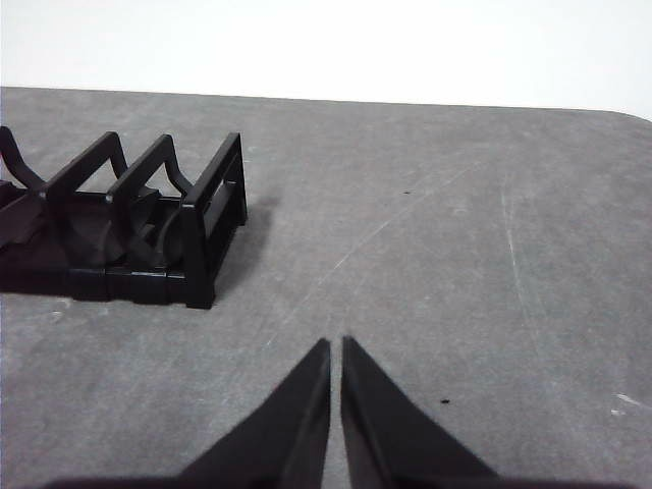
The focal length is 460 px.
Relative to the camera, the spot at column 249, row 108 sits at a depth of 65.1cm.
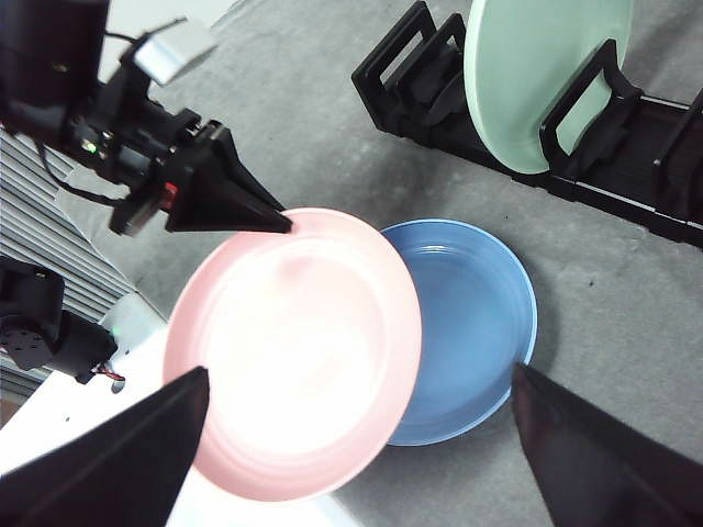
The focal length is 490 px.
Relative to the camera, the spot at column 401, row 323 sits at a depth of 33.6cm.
